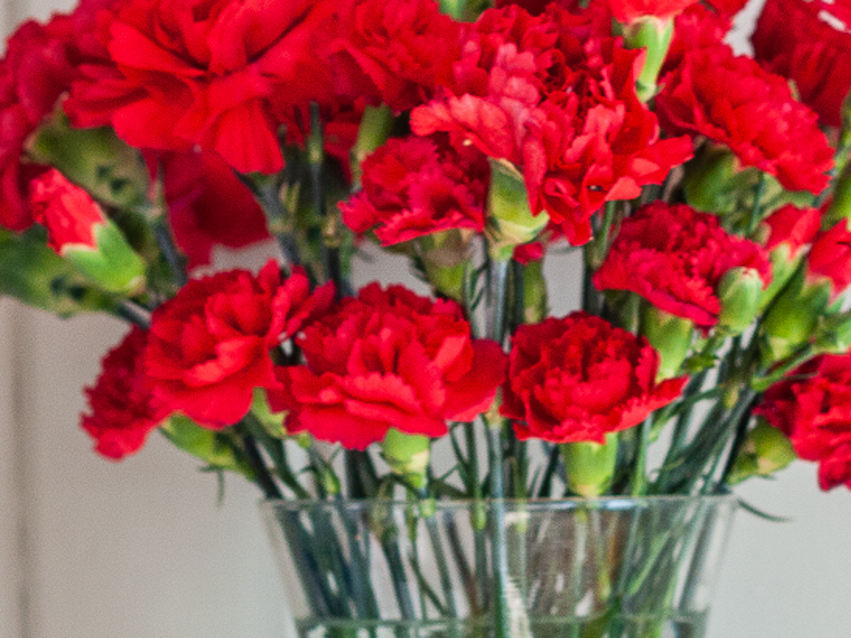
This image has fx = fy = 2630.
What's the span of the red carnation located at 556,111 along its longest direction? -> 2.4 inches
